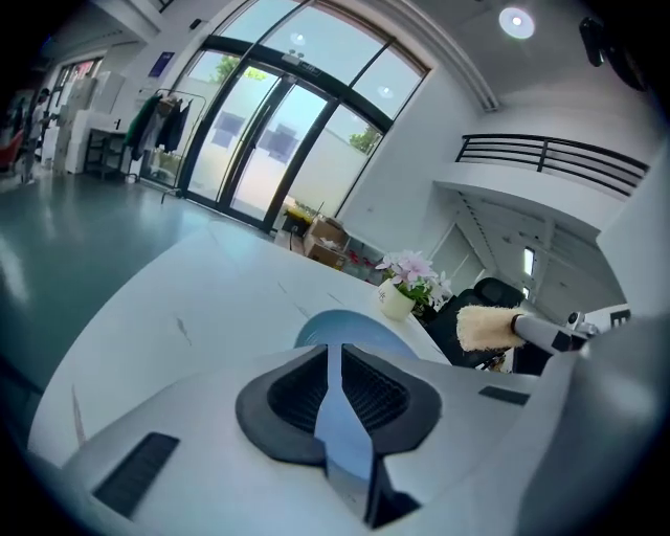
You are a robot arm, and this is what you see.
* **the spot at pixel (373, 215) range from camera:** 97.2 inches
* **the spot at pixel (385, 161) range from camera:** 83.2 inches
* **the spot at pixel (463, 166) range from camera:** 75.2 inches
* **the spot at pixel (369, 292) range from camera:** 20.2 inches
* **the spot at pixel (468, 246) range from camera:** 137.6 inches
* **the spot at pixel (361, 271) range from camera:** 85.5 inches
